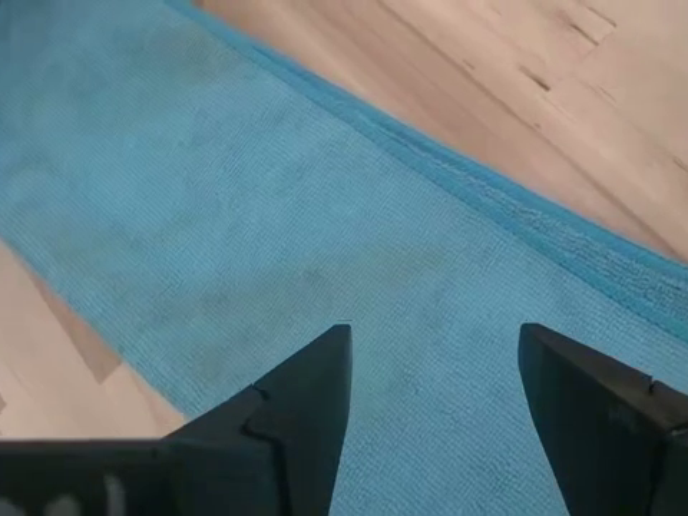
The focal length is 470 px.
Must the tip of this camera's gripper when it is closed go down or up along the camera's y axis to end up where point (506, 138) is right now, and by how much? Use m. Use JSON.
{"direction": "up", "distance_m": 0.067}

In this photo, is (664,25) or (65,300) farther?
(65,300)

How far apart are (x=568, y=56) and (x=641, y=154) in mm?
49

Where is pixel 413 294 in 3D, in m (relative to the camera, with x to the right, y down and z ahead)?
(0.028, 0.014, 0.183)

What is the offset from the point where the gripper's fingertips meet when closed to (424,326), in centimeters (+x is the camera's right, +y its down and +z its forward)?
(1.0, 0.7, 7.2)

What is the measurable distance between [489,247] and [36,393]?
21.4 centimetres

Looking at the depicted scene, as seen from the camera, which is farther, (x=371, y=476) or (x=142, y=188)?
(x=142, y=188)

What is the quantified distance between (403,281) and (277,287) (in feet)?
0.177

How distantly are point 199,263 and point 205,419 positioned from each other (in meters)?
0.156

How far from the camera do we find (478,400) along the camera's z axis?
6.67 inches

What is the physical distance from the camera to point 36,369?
9.04 inches

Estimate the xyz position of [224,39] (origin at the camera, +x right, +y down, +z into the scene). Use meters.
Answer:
(-0.056, -0.104, 0.228)

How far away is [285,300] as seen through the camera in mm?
198

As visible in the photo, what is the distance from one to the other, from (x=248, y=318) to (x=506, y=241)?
0.111m

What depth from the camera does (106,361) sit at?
21.9cm

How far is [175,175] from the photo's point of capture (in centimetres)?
22.4

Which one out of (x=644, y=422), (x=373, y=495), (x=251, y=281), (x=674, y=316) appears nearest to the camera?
(x=644, y=422)

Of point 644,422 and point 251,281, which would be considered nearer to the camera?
point 644,422

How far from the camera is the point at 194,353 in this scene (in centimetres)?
20.7

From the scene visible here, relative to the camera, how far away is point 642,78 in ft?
0.552

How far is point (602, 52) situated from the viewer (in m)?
0.174

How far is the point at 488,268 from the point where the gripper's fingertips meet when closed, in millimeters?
77

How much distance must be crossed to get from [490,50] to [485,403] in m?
0.142

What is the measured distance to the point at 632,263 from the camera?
16.0 centimetres

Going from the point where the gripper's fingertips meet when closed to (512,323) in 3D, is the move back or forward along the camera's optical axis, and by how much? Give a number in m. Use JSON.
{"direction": "forward", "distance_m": 0.062}

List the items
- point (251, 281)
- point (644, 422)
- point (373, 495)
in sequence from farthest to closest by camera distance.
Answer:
1. point (251, 281)
2. point (373, 495)
3. point (644, 422)

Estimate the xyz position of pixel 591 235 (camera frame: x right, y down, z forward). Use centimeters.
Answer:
(9.2, -0.8, 16.6)
